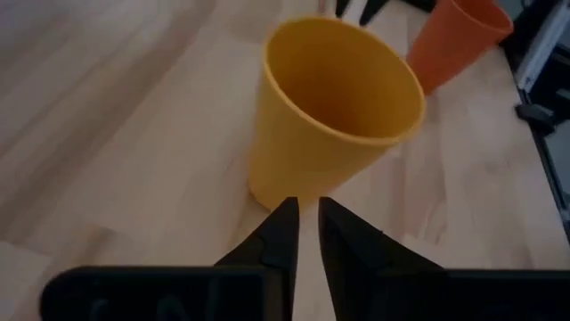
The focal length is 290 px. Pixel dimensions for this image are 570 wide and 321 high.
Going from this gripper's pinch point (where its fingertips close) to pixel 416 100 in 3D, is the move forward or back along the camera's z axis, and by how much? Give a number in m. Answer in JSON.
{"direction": "forward", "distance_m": 0.038}

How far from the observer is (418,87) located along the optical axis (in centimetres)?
15.0

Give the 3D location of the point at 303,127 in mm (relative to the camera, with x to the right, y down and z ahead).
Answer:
(7, -15, 121)

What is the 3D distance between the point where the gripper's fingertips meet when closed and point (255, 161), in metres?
0.090

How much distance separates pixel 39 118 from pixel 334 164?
0.739ft

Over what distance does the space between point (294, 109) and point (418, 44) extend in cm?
30.2

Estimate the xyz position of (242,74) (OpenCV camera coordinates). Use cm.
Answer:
(-4.6, -9.3, 30.0)

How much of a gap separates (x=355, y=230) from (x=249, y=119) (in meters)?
0.210

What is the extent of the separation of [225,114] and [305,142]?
156mm

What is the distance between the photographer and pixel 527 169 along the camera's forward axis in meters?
0.355

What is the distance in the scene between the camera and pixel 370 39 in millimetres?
165

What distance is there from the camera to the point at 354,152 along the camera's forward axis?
0.414 ft

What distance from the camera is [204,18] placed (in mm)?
331

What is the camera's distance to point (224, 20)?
1.110 ft

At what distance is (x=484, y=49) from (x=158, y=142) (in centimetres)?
33.8

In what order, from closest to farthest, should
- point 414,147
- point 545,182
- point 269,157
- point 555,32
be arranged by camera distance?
1. point 269,157
2. point 414,147
3. point 545,182
4. point 555,32

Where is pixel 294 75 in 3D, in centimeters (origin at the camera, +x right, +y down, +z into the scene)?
(0.5, -5.5, 17.9)

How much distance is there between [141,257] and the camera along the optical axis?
0.612 ft

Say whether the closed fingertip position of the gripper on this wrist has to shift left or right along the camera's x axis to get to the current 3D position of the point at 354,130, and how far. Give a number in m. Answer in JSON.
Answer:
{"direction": "right", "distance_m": 0.035}

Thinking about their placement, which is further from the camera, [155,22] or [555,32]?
[555,32]

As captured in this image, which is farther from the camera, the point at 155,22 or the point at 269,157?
the point at 155,22

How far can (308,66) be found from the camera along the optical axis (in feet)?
0.583

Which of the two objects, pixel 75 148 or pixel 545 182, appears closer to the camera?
pixel 75 148

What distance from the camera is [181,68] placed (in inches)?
11.05

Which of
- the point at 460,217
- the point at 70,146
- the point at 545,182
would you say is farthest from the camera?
the point at 545,182

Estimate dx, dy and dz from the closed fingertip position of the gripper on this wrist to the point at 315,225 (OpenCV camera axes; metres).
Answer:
(0.013, 0.031, 0.124)

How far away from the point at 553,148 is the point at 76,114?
1.874 feet
